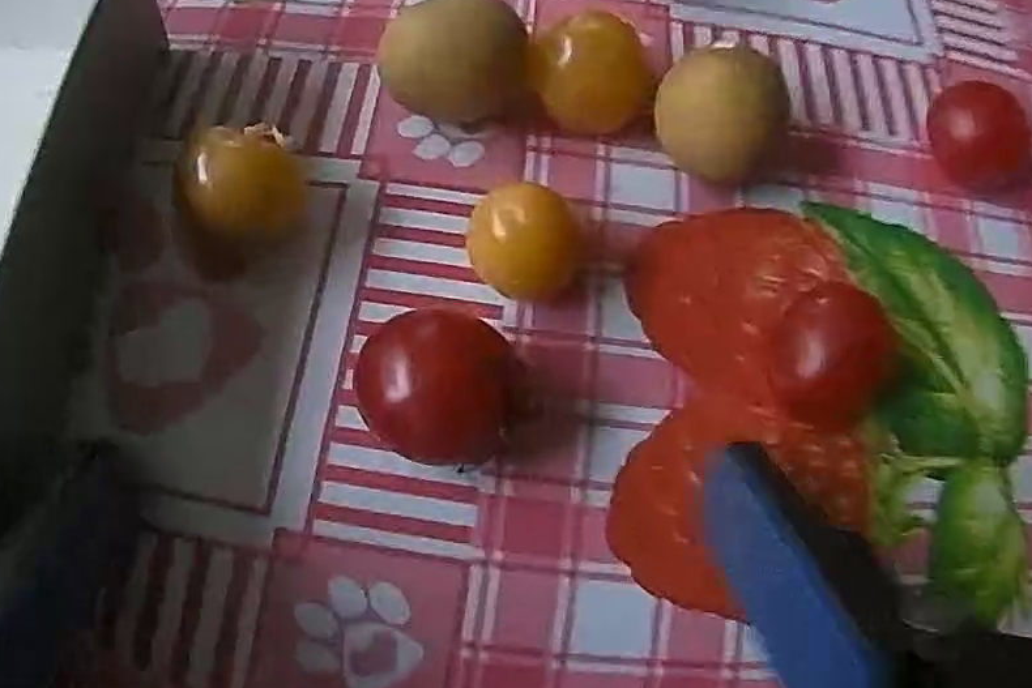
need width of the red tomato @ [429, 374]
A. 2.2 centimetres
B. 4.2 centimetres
A
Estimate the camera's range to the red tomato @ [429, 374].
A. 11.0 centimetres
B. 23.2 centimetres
A
